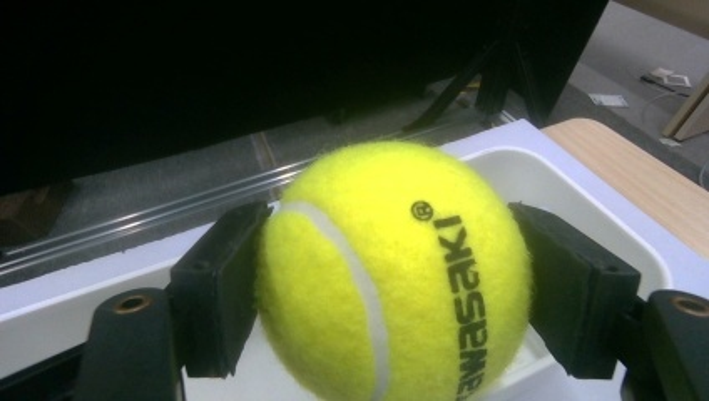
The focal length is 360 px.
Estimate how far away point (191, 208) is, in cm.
116.5
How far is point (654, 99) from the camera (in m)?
1.512
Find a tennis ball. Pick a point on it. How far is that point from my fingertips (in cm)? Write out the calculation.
Where the fingertips would meet: pixel (382, 221), depth ≈ 11.2 cm
Tennis ball: pixel (395, 273), depth ≈ 6.8 cm
Forward = object depth - fingertip depth = 6.8 - 11.2 = -4.4 cm
Right of the fingertips ≈ -0.1 cm
Down from the fingertips ≈ 0.7 cm
Total distance = sqrt(forward^2 + right^2 + down^2) = sqrt((-4.4)^2 + (-0.1)^2 + 0.7^2) = 4.5 cm
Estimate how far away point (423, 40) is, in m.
1.184
